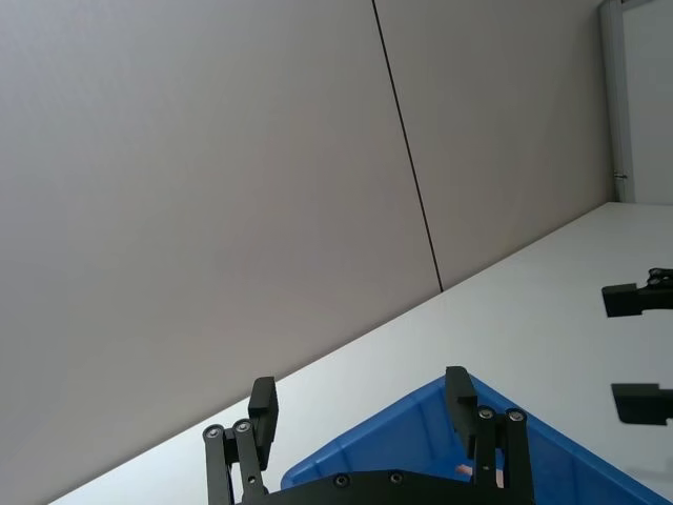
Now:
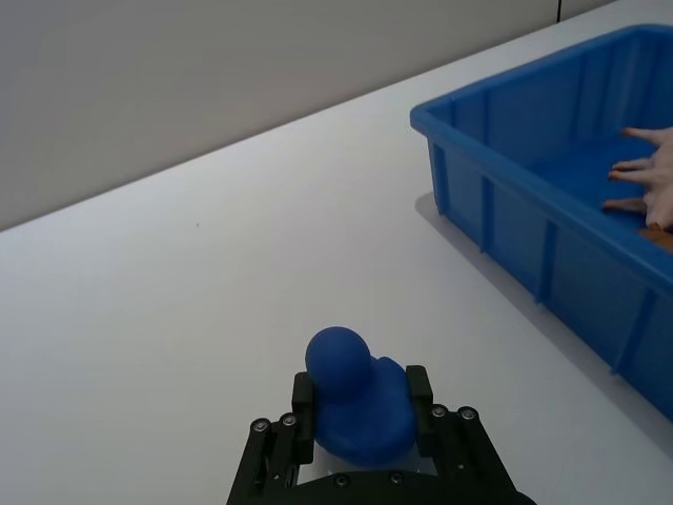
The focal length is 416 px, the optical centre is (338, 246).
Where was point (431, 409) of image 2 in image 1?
on the gripper
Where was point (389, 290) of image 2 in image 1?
out of view
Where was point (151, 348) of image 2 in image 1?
out of view
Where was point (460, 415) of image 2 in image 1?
on the gripper
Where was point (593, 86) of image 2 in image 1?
[435, 418]
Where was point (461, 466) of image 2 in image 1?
on the gripper
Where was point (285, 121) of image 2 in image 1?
[218, 410]
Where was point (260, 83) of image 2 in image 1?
[194, 385]
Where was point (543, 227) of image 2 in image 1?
out of view
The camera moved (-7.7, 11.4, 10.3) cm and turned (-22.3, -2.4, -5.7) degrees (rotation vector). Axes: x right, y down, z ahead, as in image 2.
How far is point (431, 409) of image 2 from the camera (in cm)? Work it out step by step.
In image 1: it moves with the camera, so can't triangulate
Estimated depth ~ 15.0 cm
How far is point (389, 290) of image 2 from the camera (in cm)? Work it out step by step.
In image 1: out of view, so can't triangulate
Estimated depth ~ 24.1 cm
